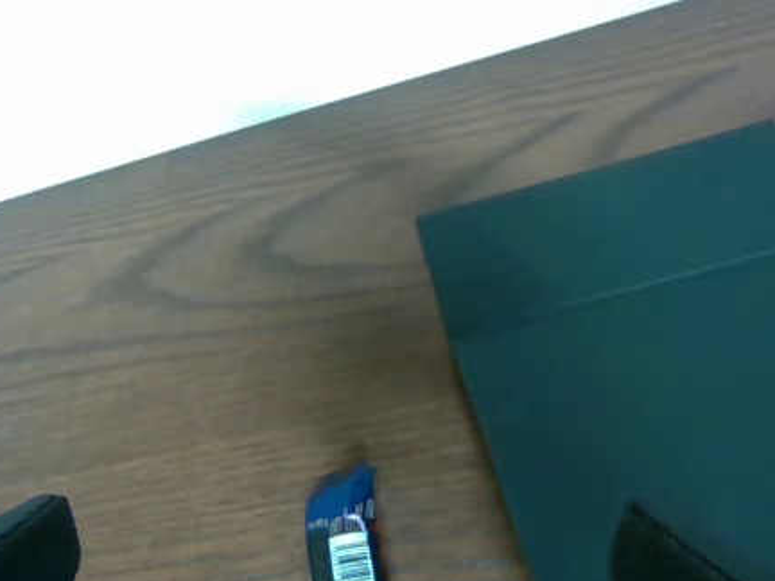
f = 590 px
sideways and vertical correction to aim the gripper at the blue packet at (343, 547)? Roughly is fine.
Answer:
3 mm to the right, 119 mm down
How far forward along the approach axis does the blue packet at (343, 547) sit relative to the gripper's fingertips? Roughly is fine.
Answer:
~107 mm
